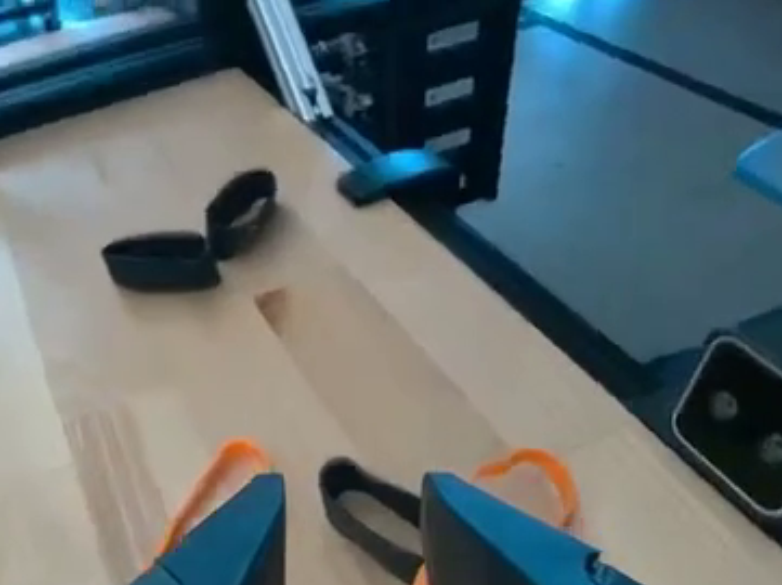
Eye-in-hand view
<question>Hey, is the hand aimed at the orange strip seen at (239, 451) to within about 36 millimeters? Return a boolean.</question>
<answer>false</answer>
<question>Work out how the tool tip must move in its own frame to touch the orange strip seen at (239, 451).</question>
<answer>30 millimeters to the left / 51 millimeters down / 136 millimeters forward</answer>
